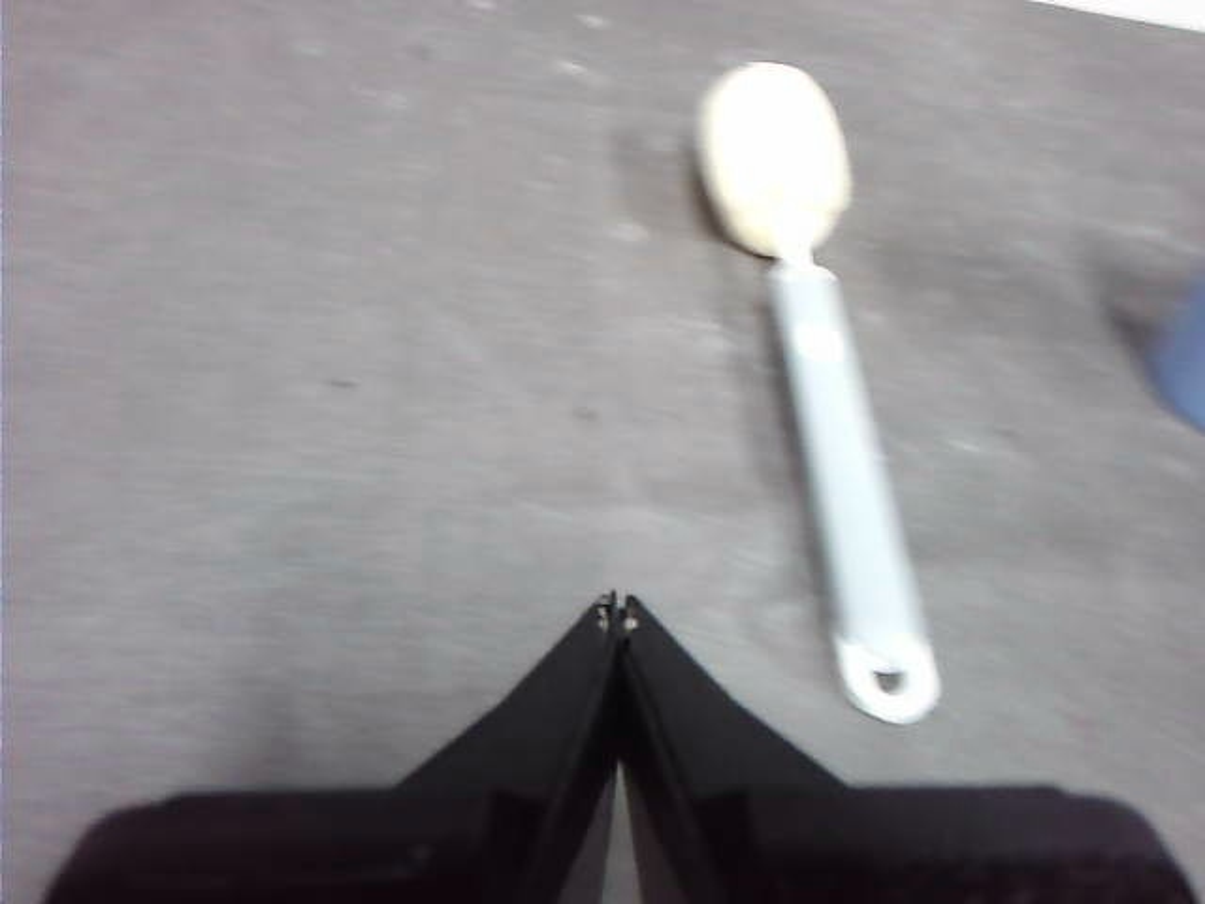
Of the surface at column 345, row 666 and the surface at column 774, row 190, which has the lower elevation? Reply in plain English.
The one that's lower is the surface at column 345, row 666.
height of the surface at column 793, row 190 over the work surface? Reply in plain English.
Measured up from the work surface, the surface at column 793, row 190 is at 3.4 cm.
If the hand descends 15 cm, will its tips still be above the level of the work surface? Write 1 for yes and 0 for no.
0
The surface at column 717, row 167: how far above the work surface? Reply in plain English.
Relative to the work surface, the height of the surface at column 717, row 167 is 3.1 cm.
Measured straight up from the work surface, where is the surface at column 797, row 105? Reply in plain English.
Measured up from the work surface, the surface at column 797, row 105 is at 5.1 cm.
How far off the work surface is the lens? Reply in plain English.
The lens's height over the work surface is 17.7 cm.
